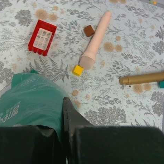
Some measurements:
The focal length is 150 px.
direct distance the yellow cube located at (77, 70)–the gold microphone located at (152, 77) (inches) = 11
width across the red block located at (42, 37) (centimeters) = 6
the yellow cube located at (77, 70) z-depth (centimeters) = 48
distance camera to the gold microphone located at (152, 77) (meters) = 0.53
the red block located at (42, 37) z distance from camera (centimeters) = 50
